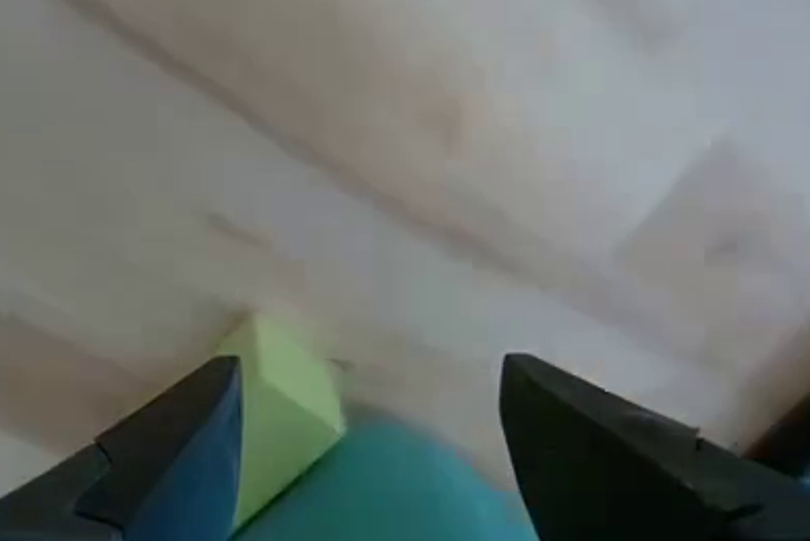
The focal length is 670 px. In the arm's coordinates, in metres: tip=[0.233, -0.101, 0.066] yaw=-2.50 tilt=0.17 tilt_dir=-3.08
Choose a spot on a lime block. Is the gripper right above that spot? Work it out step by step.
Lime block: at (274, 403)
Spot straight below the gripper: (315, 219)
Gap right in the image ≈ -0.014 m
Gap up in the image ≈ -0.036 m
Image right, in the arm's axes = (cos(yaw), sin(yaw)) = (cos(-2.50), sin(-2.50)) = (-0.801, -0.598)
Image up, in the arm's axes = (-sin(yaw), cos(yaw)) = (0.598, -0.801)
Move = gap right × image right + gap up × image up = -0.014 × (-0.801, -0.598) + (-0.036) × (0.598, -0.801) = (-0.010, 0.037) m
Target = tip + move = (0.233, -0.101) + (-0.010, 0.037) = (0.223, -0.064) m
Distance to move = √((-0.010)² + 0.037²) = 0.038 m
Lined up (within 0.02 m)? 0.038 ≥ 0.02, so no
